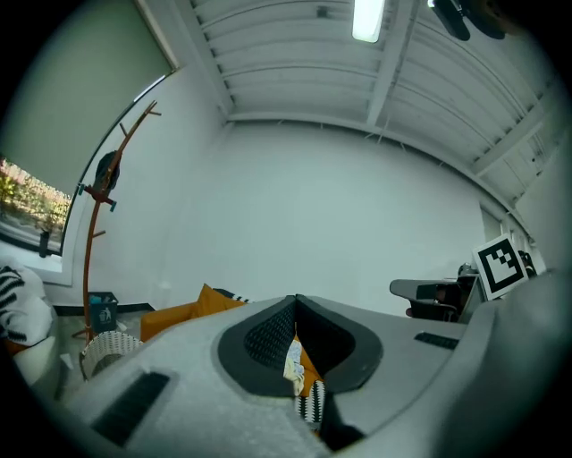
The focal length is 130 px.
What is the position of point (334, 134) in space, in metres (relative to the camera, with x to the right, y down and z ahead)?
(0.569, -1.178, 1.438)

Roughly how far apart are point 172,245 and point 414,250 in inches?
96.20

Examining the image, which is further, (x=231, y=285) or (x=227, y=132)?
(x=227, y=132)

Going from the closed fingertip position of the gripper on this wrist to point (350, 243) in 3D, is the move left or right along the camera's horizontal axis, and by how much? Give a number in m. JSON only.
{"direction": "right", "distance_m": 0.508}

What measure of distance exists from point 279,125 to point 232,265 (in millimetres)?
1808

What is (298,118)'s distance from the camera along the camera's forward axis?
142.3 centimetres

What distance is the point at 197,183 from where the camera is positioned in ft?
4.58

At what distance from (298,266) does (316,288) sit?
230 mm

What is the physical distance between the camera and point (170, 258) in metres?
1.17

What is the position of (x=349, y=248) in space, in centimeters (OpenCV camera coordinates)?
(49.7, 15.9, 105.9)

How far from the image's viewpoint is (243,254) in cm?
112.2

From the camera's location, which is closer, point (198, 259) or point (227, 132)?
point (198, 259)

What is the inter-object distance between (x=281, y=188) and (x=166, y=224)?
133.0cm

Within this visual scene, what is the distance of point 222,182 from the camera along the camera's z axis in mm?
1362

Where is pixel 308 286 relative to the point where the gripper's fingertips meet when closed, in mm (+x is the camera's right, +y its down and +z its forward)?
(147, 398, 893)

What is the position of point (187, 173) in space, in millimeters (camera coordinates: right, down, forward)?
(-1215, -659, 1327)

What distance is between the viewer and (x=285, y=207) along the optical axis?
1.21m

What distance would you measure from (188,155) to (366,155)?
2.09 m

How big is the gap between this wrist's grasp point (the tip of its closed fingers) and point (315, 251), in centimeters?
99.8

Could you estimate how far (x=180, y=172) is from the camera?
4.023 feet

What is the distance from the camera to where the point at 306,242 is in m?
1.10

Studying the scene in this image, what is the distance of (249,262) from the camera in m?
1.10

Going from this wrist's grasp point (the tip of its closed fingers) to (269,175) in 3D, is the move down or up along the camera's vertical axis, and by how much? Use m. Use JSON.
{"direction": "up", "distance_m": 0.602}

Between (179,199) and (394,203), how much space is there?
2335 mm

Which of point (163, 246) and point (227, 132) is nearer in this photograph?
point (163, 246)
